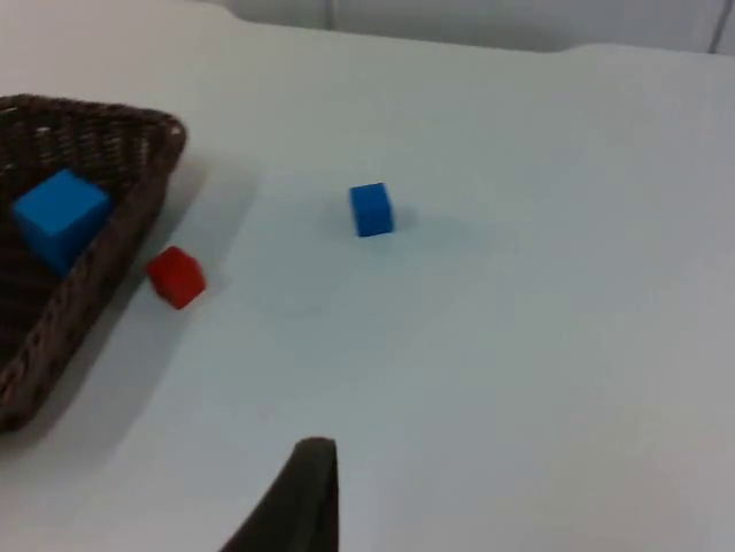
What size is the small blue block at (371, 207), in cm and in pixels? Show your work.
Physical size ≈ 4.0 cm
Endpoints: (367, 184), (376, 235)
Size in the image = √((376 − 367)² + (235 − 184)²) = 52 px
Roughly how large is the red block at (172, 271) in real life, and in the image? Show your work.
Physical size ≈ 4.1 cm
Endpoints: (158, 254), (194, 298)
Size in the image = √((194 − 158)² + (298 − 254)²) = 57 px
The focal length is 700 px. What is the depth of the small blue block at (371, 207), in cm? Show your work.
Distance = focal length × physical size / size in the image = 700 × 4.0 / 52 = 53.8 cm
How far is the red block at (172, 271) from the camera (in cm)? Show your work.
Distance = focal length × physical size / size in the image = 700 × 4.1 / 57 = 50.4 cm
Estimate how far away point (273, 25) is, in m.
0.78
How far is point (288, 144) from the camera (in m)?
0.63
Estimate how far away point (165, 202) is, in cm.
59.1
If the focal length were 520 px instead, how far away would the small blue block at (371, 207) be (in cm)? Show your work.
Distance = focal length × physical size / size in the image = 520 × 4.0 / 52 = 40.0 cm
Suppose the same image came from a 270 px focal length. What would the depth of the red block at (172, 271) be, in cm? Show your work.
Distance = focal length × physical size / size in the image = 270 × 4.1 / 57 = 19.4 cm
